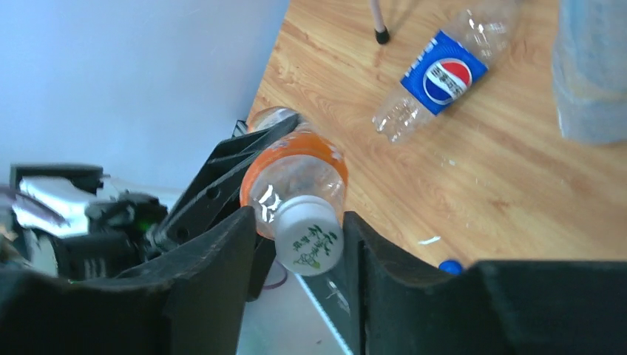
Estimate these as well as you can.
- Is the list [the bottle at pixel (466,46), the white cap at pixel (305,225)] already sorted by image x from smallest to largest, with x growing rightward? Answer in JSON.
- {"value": "no"}
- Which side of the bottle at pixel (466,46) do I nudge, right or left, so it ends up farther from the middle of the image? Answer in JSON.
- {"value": "left"}
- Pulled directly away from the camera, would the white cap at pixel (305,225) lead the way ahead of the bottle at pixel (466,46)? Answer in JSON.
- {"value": "no"}
